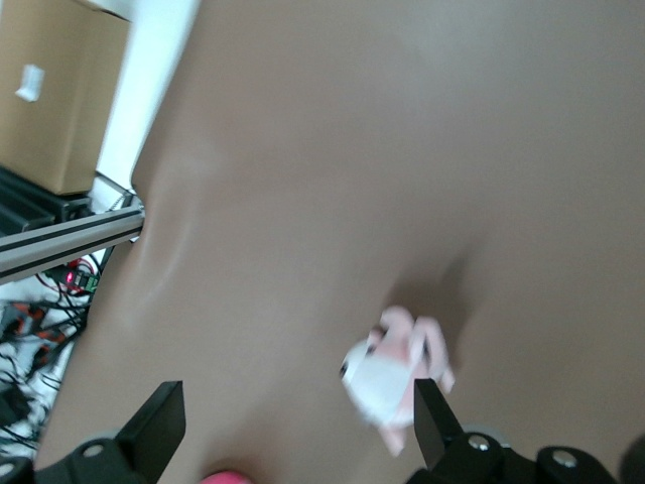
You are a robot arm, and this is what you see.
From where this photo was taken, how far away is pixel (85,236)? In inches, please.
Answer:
21.2 inches
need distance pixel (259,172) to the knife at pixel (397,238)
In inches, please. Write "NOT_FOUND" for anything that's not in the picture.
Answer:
NOT_FOUND
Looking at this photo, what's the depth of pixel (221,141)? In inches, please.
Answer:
23.6 inches
